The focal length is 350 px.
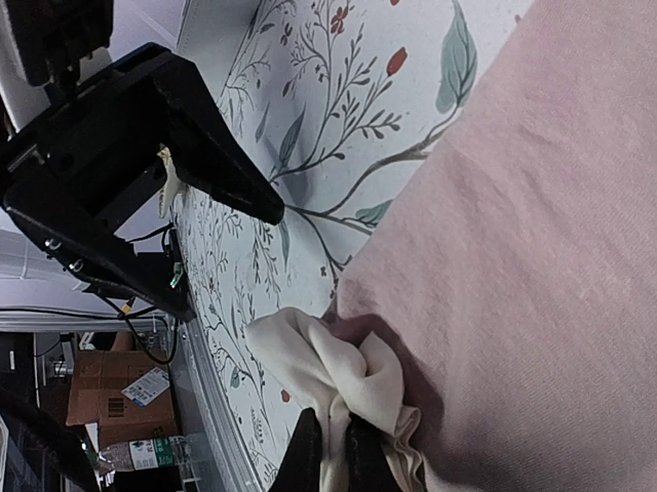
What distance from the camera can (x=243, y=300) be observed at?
0.212m

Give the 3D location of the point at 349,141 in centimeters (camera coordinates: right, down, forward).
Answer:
(0.7, -3.4, 11.2)

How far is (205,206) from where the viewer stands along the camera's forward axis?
327mm

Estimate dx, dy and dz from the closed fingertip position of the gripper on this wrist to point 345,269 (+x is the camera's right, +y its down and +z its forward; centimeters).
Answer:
(0.4, -4.4, 1.6)

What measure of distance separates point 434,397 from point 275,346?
44 millimetres

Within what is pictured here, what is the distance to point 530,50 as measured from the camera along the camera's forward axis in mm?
56

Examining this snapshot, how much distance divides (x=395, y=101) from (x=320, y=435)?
0.092 meters

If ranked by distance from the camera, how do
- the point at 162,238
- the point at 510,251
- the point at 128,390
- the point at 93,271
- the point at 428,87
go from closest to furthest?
1. the point at 510,251
2. the point at 428,87
3. the point at 93,271
4. the point at 162,238
5. the point at 128,390

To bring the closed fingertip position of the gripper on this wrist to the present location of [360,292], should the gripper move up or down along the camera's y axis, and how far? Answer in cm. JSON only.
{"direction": "up", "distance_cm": 3.8}

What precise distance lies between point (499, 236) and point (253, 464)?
0.769 feet

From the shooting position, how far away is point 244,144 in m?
0.215

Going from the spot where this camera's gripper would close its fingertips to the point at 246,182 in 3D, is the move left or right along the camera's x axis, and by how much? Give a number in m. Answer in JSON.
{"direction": "left", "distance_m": 0.033}

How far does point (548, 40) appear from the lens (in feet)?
0.169

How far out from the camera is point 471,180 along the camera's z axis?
0.226ft

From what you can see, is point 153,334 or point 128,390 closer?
point 128,390

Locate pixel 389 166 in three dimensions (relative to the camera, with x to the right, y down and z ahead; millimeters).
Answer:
(17, -21, 95)

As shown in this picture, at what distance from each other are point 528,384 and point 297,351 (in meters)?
0.059

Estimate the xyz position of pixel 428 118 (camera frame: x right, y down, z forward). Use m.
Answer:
(0.025, -0.031, 0.082)

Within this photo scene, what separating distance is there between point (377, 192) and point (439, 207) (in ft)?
0.088

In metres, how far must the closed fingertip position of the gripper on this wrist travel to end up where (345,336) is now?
0.026

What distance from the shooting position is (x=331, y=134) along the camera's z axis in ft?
0.403

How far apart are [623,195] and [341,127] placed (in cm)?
9.1

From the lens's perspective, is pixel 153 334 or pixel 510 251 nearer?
pixel 510 251

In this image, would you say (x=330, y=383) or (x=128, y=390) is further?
(x=128, y=390)

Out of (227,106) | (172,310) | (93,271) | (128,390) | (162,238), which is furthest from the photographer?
(128,390)

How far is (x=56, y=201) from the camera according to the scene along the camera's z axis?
0.302 feet

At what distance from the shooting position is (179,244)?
0.524 meters
